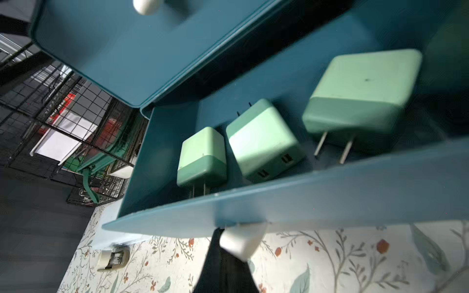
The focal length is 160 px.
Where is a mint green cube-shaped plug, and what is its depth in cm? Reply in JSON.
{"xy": [264, 144], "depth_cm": 10.4}
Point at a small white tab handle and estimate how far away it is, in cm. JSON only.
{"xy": [241, 237], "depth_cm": 7.4}
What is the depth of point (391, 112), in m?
0.072
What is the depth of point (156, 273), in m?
0.255
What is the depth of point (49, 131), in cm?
25.3
